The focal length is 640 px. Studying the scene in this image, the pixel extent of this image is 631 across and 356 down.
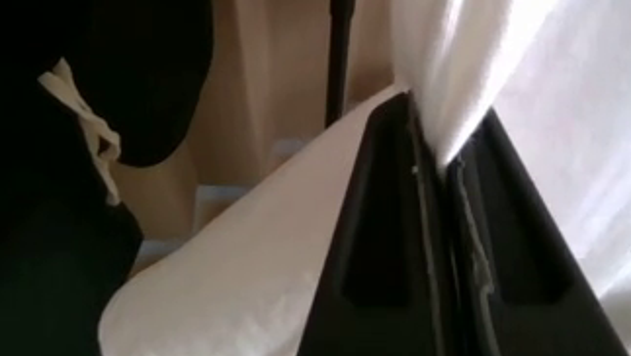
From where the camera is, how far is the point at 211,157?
4.007ft

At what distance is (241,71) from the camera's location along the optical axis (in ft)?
3.336

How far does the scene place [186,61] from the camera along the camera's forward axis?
27.24 inches

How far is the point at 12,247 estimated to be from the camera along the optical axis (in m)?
0.403

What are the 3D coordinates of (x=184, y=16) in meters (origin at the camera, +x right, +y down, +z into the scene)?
(-0.130, -0.164, 0.652)

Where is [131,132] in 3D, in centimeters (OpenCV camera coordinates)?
(-18.2, -4.8, 66.0)

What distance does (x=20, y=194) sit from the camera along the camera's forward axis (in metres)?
0.393

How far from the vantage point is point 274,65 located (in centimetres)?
106.1

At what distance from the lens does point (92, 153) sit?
0.458m

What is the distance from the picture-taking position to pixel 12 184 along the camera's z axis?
385mm

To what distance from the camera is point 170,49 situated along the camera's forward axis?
65.9cm
